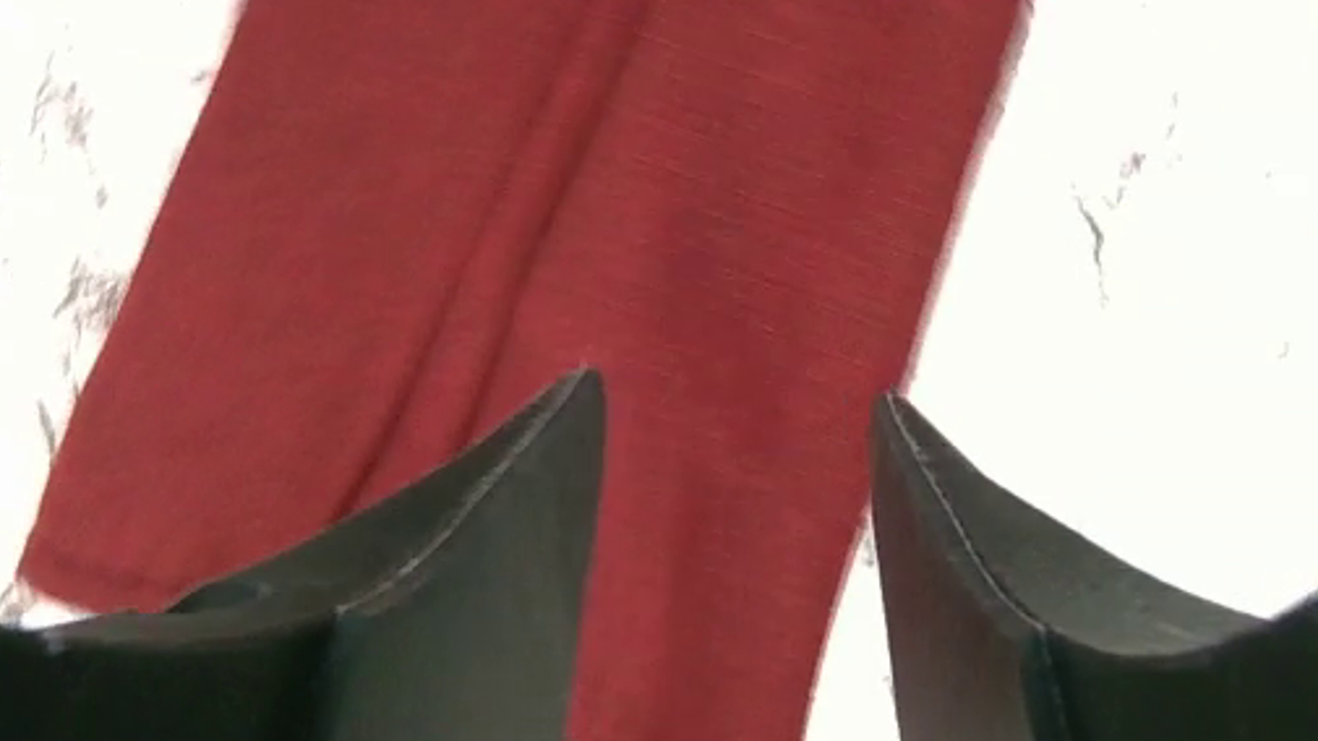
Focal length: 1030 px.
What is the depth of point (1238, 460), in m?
0.23
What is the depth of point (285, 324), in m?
0.23
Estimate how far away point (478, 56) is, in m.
0.23
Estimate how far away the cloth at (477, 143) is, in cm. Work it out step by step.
Physical size ~ 16.9 cm
Opposite edges: (223, 65), (931, 285)
Size in the image = sqrt((931 - 223)**2 + (285 - 65)**2) = 741 px
Distance = focal length * physical size / size in the image = 1030 * 16.9 / 741 = 23.5 cm
